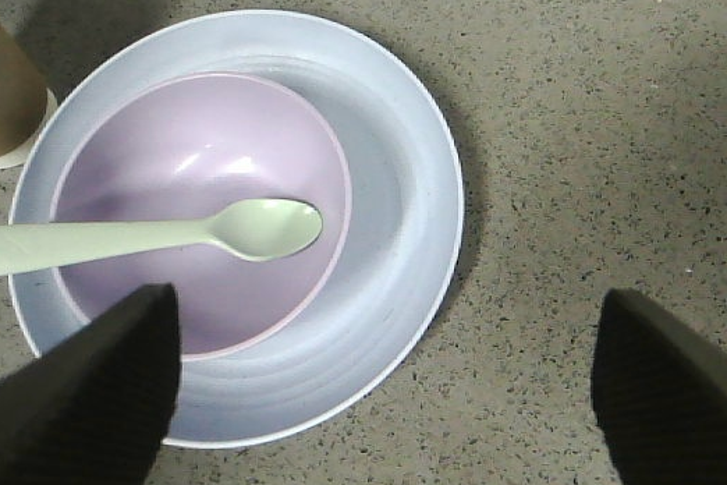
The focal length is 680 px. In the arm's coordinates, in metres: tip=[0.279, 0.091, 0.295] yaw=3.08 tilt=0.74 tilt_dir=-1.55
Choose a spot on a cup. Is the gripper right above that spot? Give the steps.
Cup: at (2, 102)
Spot straight below the gripper: (414, 396)
Offset right in the image ≈ -0.203 m
Offset up in the image ≈ 0.134 m
Image right, in the arm's axes = (cos(yaw), sin(yaw)) = (cos(3.08), sin(3.08)) = (-0.998, 0.062)
Image up, in the arm's axes = (-sin(yaw), cos(yaw)) = (-0.062, -0.998)
Move = offset right · image right + offset up · image up = -0.203 · (-0.998, 0.062) + 0.134 · (-0.062, -0.998) = (0.194, -0.146) m
New position = tip + move = (0.279, 0.091) + (0.194, -0.146) = (0.473, -0.055) m
Length of the move = √(0.194² + (-0.146)²) = 0.243 m
Lined up (within 0.02 m)? 0.243 ≥ 0.02, so no
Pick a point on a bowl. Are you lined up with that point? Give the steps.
Bowl: at (206, 141)
Spot straight below the gripper: (414, 396)
Offset right in the image ≈ -0.109 m
Offset up in the image ≈ 0.126 m
Image right, in the arm's axes = (cos(yaw), sin(yaw)) = (cos(3.08), sin(3.08)) = (-0.998, 0.062)
Image up, in the arm's axes = (-sin(yaw), cos(yaw)) = (-0.062, -0.998)
Move = offset right · image right + offset up · image up = -0.109 · (-0.998, 0.062) + 0.126 · (-0.062, -0.998) = (0.101, -0.133) m
New position = tip + move = (0.279, 0.091) + (0.101, -0.133) = (0.380, -0.042) m
Length of the move = √(0.101² + (-0.133)²) = 0.167 m
Lined up (within 0.02 m)? 0.167 ≥ 0.02, so no
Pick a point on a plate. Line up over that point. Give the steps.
Plate: at (259, 395)
Spot straight below the gripper: (414, 396)
Offset right in the image ≈ -0.069 m
Offset up in the image ≈ 0.000 m
Image right, in the arm's axes = (cos(yaw), sin(yaw)) = (cos(3.08), sin(3.08)) = (-0.998, 0.062)
Image up, in the arm's axes = (-sin(yaw), cos(yaw)) = (-0.062, -0.998)
Move = offset right · image right + offset up · image up = -0.069 · (-0.998, 0.062) + 0.000 · (-0.062, -0.998) = (0.069, -0.004) m
New position = tip + move = (0.279, 0.091) + (0.069, -0.004) = (0.348, 0.087) m
Length of the move = √(0.069² + (-0.004)²) = 0.069 m
Already lined up (within 0.02 m)? 0.069 ≥ 0.02, so no
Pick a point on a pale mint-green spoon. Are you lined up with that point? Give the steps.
Pale mint-green spoon: at (259, 229)
Spot straight below the gripper: (414, 396)
Offset right in the image ≈ -0.076 m
Offset up in the image ≈ 0.076 m
Image right, in the arm's axes = (cos(yaw), sin(yaw)) = (cos(3.08), sin(3.08)) = (-0.998, 0.062)
Image up, in the arm's axes = (-sin(yaw), cos(yaw)) = (-0.062, -0.998)
Move = offset right · image right + offset up · image up = -0.076 · (-0.998, 0.062) + 0.076 · (-0.062, -0.998) = (0.071, -0.081) m
New position = tip + move = (0.279, 0.091) + (0.071, -0.081) = (0.350, 0.010) m
Length of the move = √(0.071² + (-0.081)²) = 0.108 m
Lined up (within 0.02 m)? 0.108 ≥ 0.02, so no
